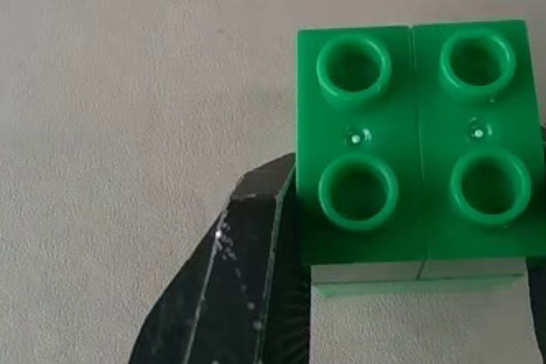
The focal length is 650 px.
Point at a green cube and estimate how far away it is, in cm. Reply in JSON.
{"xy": [359, 182], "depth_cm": 8.7}
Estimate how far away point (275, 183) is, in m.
0.088
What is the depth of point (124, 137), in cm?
12.3
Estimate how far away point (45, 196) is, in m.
0.119
